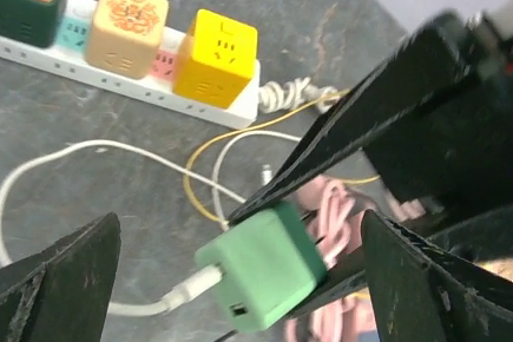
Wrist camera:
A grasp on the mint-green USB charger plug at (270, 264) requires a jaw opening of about 4.7 centimeters.
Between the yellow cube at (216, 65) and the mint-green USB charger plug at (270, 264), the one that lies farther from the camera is the yellow cube.
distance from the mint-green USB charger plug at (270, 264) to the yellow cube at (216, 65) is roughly 24.3 centimeters
